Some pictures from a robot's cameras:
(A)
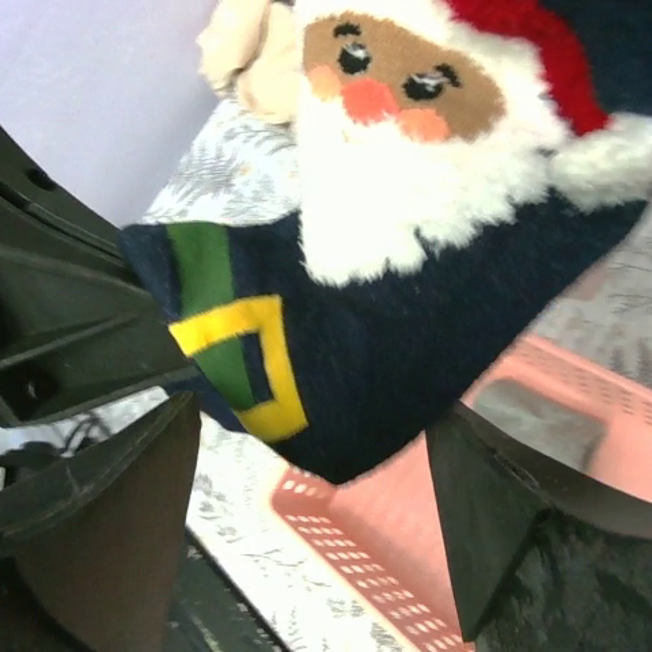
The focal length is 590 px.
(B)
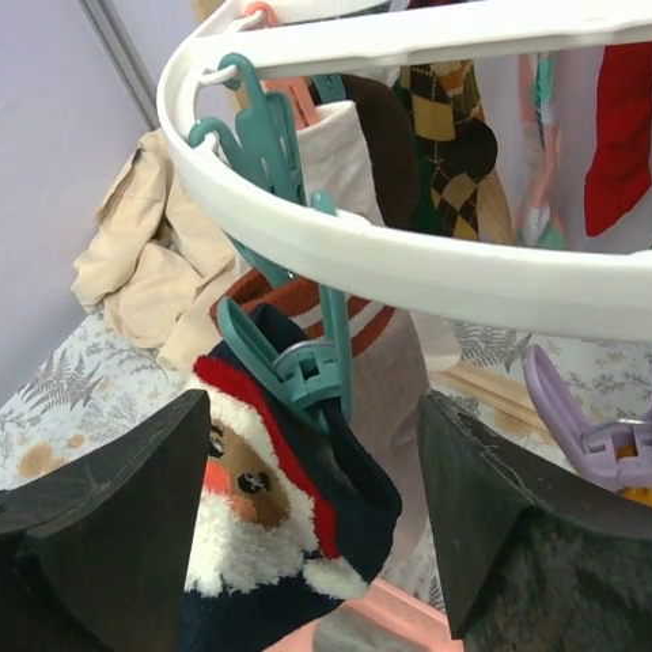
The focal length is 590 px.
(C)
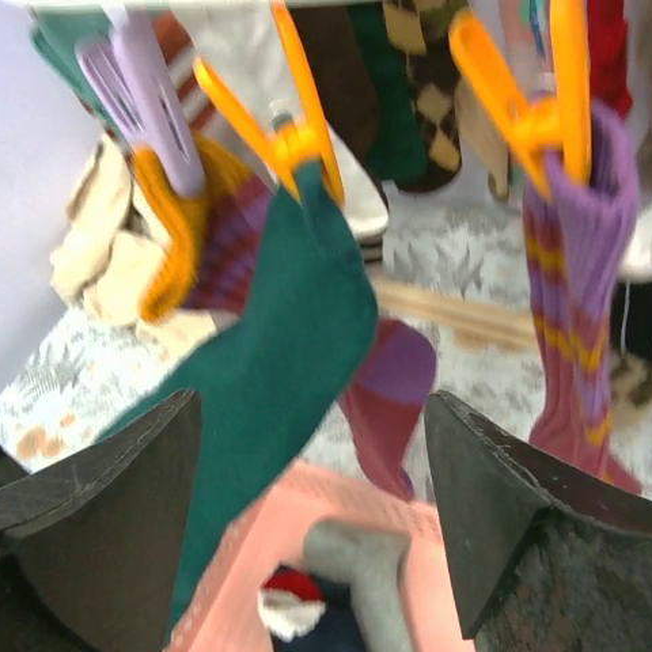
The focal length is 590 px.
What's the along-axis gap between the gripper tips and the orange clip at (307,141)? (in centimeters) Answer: 7.6 centimetres.
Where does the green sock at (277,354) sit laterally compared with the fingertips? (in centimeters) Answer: 1.2 centimetres left.
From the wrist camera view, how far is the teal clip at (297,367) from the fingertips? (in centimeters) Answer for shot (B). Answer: 2.2 centimetres.
